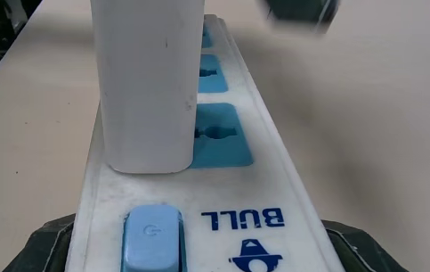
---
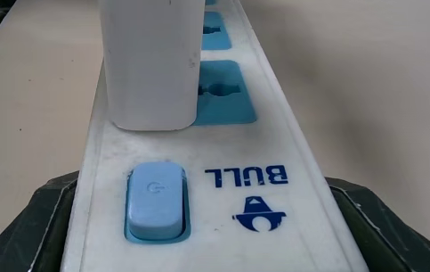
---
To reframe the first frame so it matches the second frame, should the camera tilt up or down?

down

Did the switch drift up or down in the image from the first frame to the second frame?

up

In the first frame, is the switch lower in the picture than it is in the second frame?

yes

